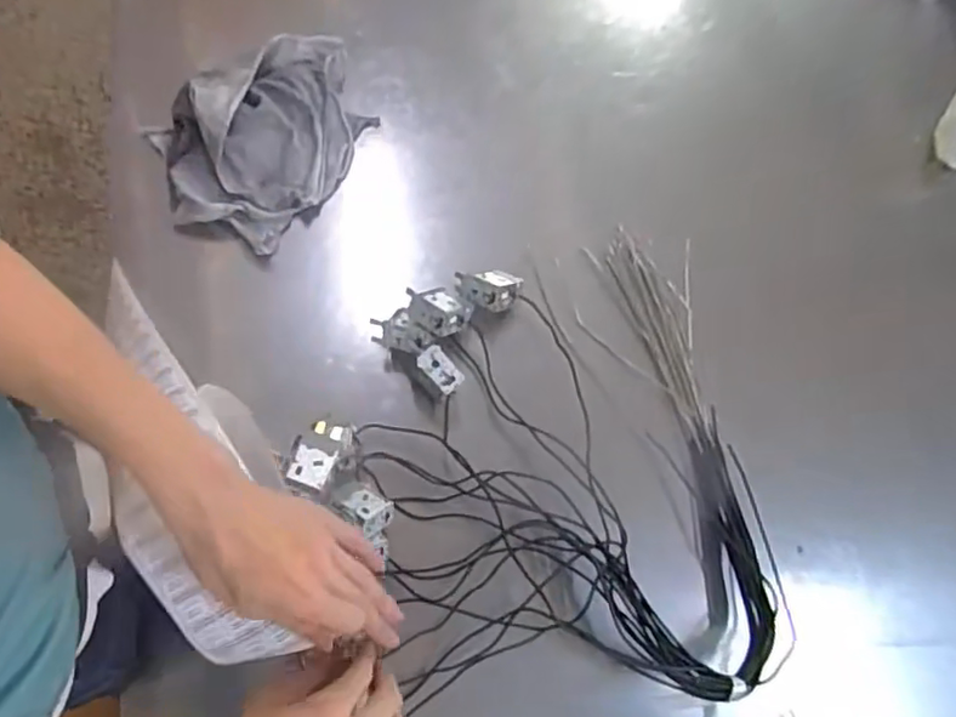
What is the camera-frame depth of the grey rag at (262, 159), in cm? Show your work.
Edge pixels: (173, 218), (379, 120)
Actual size across the view ≈ 21.3 cm
Size in pixels = √((379 − 173)² + (218 − 120)²) = 228 px
Focal length ≈ 710 px
Distance = focal length × actual size / size in pixels = 710 × 21.3 / 228 = 66.3 cm
